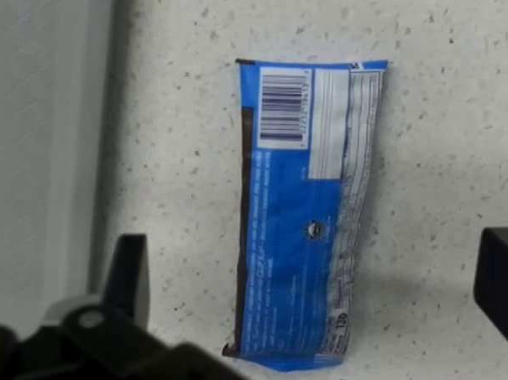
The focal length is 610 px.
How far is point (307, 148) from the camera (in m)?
0.228
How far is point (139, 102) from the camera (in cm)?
23.9
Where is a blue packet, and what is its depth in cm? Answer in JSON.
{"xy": [310, 103], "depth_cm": 22.4}
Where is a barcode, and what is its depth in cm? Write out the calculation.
Pixel: (283, 80)
Edges: (282, 148), (286, 68)
Size in pixels = sqrt((286 - 282)^2 + (148 - 68)^2) = 80 px
True size: about 2.9 cm
Depth = focal length * true size / size in pixels = 610 * 2.9 / 80 = 22.1 cm
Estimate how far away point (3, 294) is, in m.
0.261
